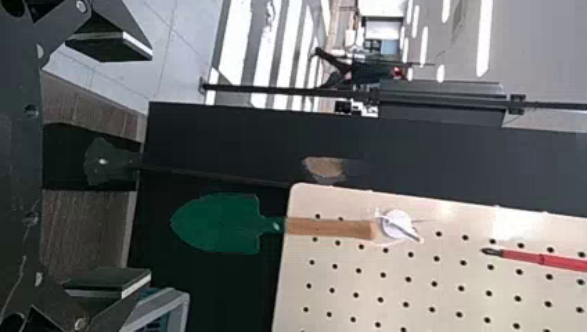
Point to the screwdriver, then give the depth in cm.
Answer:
(540, 259), 25.3 cm

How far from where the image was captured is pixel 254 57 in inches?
94.99

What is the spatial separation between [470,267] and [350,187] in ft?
0.555

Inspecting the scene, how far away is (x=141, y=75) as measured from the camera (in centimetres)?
142.8

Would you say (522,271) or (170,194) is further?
(170,194)

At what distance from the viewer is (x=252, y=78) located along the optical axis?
240.9 centimetres

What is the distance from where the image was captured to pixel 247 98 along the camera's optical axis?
2.366 metres

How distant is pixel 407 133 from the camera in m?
0.413

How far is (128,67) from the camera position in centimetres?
134.1

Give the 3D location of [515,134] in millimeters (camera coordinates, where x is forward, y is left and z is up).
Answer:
(383, -286, 39)

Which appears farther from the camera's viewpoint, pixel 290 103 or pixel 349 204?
pixel 290 103

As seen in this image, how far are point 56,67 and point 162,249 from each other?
3.056 feet

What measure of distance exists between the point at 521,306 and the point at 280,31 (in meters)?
2.982

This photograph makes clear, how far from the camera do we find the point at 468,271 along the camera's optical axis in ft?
1.132

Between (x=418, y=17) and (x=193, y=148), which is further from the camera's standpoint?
(x=418, y=17)

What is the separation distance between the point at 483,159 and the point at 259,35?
2405 millimetres

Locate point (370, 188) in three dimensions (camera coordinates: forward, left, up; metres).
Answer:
(0.412, -0.105, -0.033)

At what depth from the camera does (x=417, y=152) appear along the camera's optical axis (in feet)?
1.334
